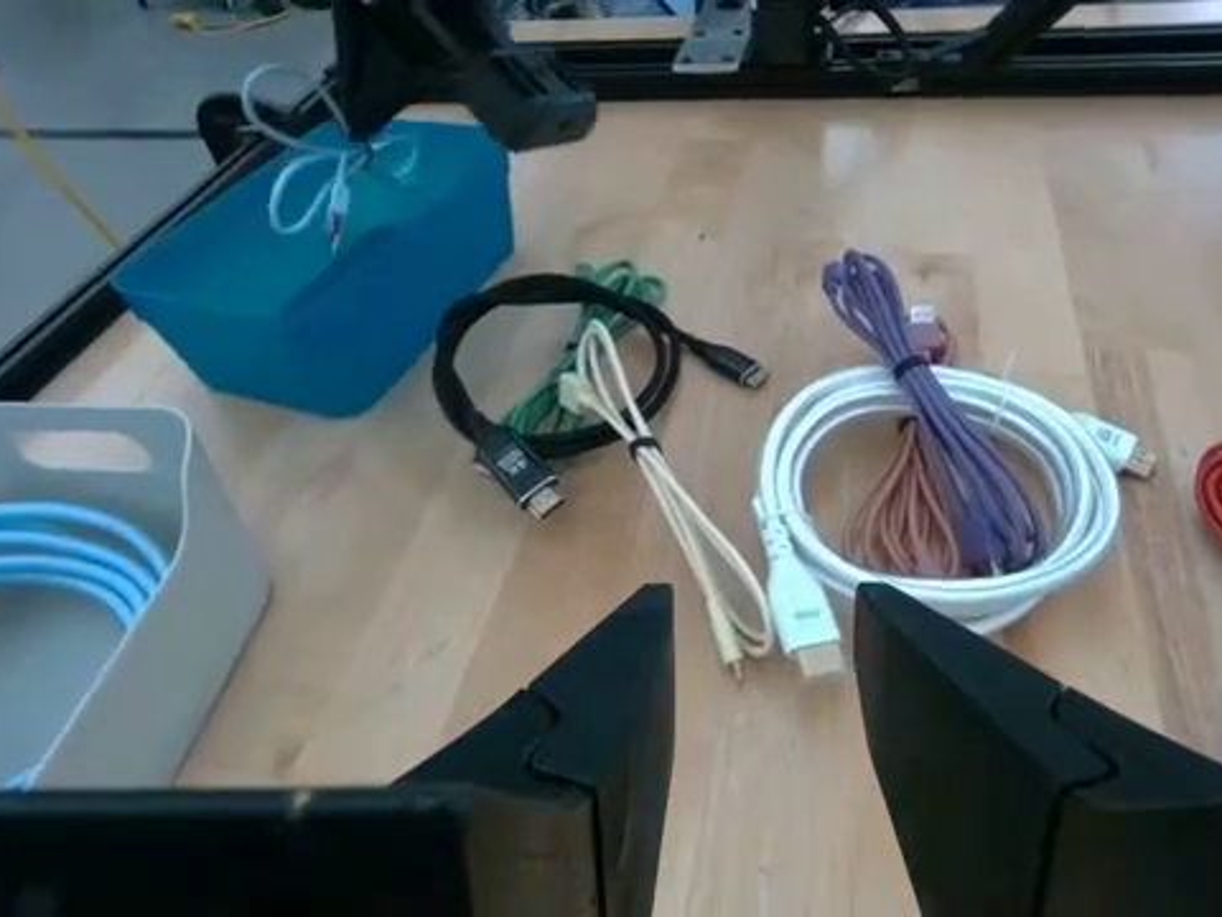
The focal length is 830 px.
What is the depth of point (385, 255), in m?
0.378
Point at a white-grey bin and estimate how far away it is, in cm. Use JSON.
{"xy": [11, 683], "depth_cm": 30.4}
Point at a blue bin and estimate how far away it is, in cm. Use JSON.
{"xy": [296, 319], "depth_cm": 35.2}
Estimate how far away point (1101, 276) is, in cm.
41.9
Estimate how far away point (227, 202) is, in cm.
42.5
